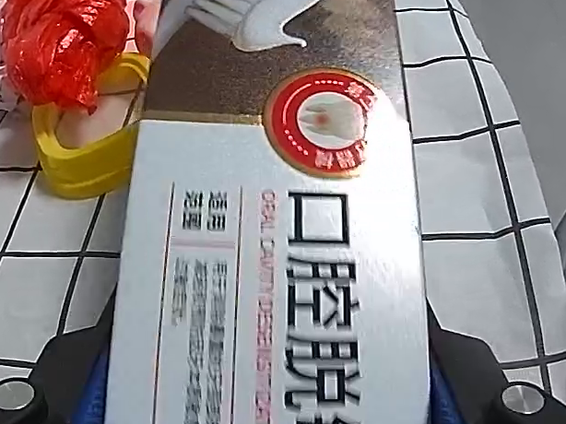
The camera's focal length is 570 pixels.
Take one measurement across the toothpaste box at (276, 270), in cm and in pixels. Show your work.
Actual size ~ 5.1 cm
Edge pixels: (120, 266), (422, 275)
Size in the image = sqrt((422 - 120)**2 + (275 - 266)**2) = 302 px
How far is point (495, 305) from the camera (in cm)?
16.0
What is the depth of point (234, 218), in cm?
9.7
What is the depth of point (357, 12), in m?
0.117
